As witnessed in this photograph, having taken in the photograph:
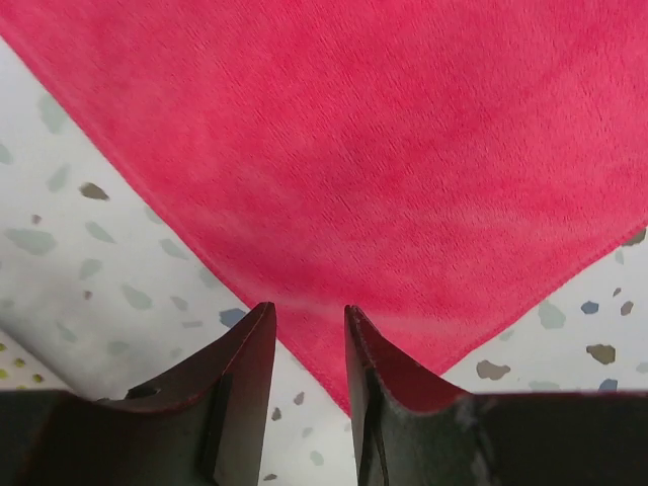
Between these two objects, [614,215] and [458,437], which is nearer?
[458,437]

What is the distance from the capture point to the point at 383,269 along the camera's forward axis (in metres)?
0.197

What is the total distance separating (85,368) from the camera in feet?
0.675

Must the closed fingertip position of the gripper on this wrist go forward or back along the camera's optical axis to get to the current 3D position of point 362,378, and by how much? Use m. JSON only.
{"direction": "back", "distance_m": 0.065}

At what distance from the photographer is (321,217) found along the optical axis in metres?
0.188

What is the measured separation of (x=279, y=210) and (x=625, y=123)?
0.547 feet

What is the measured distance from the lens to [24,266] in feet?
0.619

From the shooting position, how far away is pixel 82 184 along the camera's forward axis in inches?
7.04

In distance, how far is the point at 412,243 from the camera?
0.194 meters

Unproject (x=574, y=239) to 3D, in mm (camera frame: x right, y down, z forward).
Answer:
(123, -3, 197)

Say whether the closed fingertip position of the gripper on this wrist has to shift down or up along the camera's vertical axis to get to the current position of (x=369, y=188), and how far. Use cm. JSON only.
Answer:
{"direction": "up", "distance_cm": 5.1}

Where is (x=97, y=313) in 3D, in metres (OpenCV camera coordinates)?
(-0.117, 0.034, 0.197)

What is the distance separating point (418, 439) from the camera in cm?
4.6

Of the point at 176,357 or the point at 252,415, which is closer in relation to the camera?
the point at 252,415

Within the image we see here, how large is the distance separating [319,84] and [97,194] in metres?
0.113

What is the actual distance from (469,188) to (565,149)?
49 mm

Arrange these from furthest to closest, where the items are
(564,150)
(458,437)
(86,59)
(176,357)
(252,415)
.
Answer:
(176,357)
(564,150)
(86,59)
(252,415)
(458,437)

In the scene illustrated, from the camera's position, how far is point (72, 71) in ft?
0.541

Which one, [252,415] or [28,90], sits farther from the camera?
[28,90]

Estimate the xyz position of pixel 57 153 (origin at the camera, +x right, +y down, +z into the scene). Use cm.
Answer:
(-12.2, -4.1, 17.4)

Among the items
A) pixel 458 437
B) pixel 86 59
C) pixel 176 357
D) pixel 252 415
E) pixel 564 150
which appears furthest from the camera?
pixel 176 357

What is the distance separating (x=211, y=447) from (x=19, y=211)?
17.7 cm

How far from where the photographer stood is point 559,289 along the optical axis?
0.674ft

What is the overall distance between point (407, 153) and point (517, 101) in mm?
54

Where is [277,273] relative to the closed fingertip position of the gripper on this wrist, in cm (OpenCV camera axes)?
(-1.8, -1.1, 4.7)

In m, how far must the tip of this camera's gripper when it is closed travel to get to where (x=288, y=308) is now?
0.055
